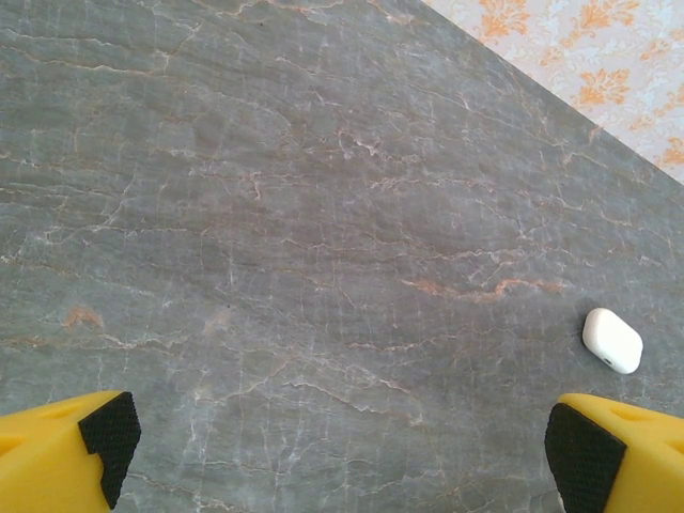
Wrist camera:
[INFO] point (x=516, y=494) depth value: 0.310 m
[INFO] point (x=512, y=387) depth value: 0.339 m
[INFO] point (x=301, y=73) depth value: 0.356 m
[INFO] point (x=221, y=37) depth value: 0.336 m
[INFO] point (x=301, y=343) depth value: 0.284 m
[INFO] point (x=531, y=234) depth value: 0.404 m
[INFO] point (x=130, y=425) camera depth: 0.091 m
